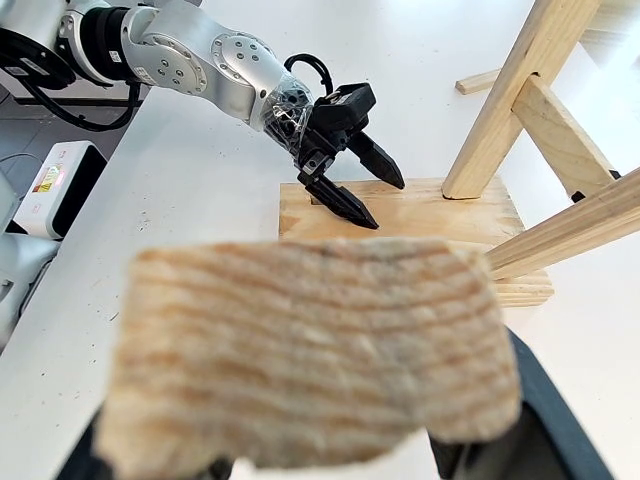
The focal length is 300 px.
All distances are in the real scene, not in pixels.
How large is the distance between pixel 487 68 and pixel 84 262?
0.584 meters

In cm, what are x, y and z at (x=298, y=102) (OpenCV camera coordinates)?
(-2.5, -12.6, 26.1)

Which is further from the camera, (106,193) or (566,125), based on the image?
(106,193)

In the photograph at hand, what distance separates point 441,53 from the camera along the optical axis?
48.7 centimetres

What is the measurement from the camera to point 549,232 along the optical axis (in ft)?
0.640

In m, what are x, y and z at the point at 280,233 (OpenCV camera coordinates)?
(-0.046, -0.015, 0.295)

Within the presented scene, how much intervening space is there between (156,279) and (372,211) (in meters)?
0.274

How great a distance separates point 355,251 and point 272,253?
18mm

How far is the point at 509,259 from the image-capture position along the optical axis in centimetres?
22.8

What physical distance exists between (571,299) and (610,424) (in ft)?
0.322

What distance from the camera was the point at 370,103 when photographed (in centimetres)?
26.6

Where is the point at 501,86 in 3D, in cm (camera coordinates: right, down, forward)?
(13.3, -12.5, 23.4)

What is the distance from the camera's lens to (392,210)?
1.047ft

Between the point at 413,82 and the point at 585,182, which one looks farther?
the point at 413,82

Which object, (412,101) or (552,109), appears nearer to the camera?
(552,109)

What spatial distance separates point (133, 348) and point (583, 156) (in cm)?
24.6

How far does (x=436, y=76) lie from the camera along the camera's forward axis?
0.454m

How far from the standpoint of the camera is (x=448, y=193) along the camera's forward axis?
0.318m

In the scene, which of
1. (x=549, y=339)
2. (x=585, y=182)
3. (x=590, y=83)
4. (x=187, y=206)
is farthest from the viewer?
(x=590, y=83)

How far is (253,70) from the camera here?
10.02 inches

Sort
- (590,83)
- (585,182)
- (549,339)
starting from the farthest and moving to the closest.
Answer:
(590,83), (549,339), (585,182)

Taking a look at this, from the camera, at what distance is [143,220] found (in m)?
0.319

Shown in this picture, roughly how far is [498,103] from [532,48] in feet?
0.137
